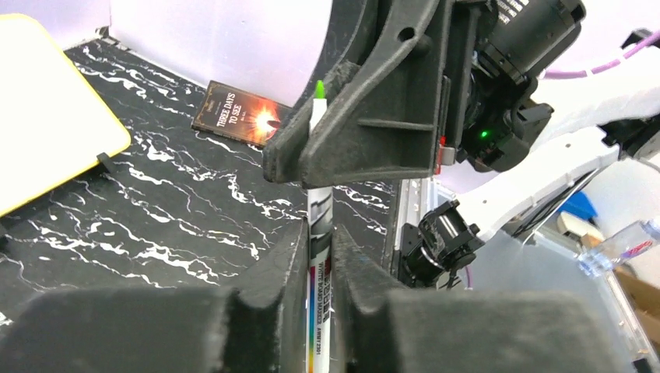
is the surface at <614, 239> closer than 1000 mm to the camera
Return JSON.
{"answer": true}
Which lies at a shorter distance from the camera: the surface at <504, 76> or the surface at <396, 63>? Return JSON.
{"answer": "surface at <396, 63>"}
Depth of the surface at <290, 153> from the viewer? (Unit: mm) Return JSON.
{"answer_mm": 123}
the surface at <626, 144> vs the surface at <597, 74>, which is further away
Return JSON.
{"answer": "surface at <626, 144>"}
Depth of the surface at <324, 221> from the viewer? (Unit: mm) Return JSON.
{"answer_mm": 127}
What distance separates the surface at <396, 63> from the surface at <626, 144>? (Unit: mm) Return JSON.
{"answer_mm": 407}
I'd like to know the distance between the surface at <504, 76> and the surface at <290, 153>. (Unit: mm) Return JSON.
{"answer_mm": 182}
